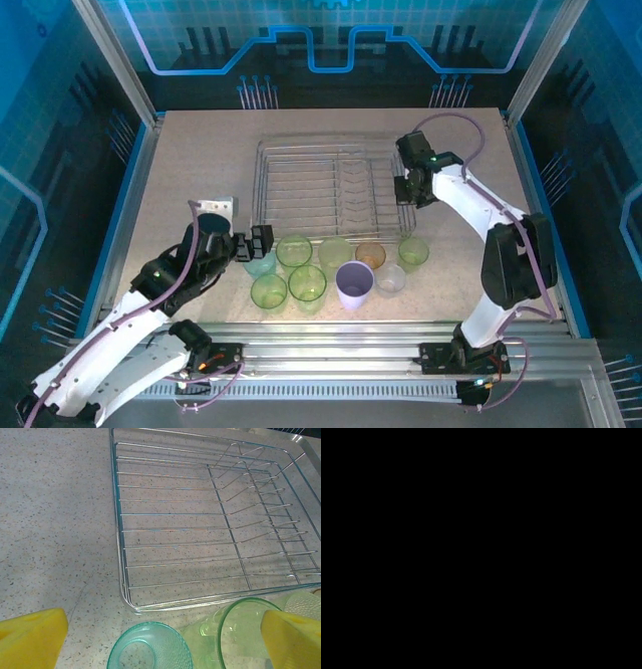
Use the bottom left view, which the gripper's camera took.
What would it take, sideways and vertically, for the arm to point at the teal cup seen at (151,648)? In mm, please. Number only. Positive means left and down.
(15, 163)
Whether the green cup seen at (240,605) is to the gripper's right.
yep
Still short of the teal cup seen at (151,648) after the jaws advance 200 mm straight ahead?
nope
